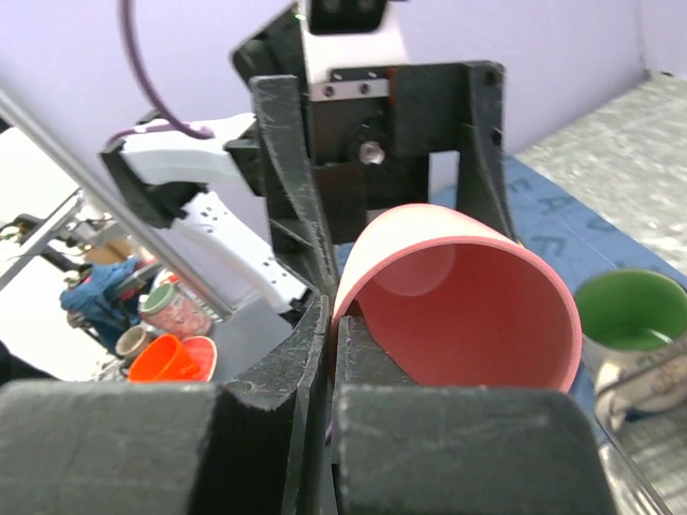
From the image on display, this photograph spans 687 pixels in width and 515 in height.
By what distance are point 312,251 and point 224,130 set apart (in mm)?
246

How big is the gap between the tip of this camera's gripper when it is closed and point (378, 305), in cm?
5.2

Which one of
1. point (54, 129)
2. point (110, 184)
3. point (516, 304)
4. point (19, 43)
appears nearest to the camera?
point (516, 304)

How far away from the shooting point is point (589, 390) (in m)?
0.47

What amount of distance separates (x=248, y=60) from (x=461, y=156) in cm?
15.9

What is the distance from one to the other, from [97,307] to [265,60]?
1.24 metres

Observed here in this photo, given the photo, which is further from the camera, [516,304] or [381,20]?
[381,20]

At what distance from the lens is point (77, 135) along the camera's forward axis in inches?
27.81

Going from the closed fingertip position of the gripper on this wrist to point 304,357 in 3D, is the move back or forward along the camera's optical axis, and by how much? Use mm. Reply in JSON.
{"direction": "back", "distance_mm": 59}

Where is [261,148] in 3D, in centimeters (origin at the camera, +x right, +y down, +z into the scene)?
(-4.7, -5.6, 22.1)

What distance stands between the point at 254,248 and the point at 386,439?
56.5 centimetres

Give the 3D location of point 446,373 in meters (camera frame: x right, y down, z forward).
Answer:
(0.037, 0.047, 0.166)

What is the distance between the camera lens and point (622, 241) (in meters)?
0.58

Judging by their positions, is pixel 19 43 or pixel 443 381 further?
pixel 19 43

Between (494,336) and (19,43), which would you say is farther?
(19,43)

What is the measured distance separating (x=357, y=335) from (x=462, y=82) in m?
0.19

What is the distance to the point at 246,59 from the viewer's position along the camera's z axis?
0.952ft

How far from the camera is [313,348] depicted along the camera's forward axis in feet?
0.31

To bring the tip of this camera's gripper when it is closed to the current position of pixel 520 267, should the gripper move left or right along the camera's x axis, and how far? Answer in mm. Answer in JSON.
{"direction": "right", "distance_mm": 64}

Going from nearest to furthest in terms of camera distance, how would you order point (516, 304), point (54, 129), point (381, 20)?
point (516, 304), point (381, 20), point (54, 129)

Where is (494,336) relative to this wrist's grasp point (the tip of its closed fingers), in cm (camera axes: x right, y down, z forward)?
(6.0, 1.3, 1.3)

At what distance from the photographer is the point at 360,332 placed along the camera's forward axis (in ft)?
0.35

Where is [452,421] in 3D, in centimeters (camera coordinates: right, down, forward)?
(0.8, 1.3, 3.2)

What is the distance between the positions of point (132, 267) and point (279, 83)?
4.298ft

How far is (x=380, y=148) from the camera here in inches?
9.80

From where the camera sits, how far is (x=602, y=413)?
37.6cm

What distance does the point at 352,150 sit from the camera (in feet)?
0.80
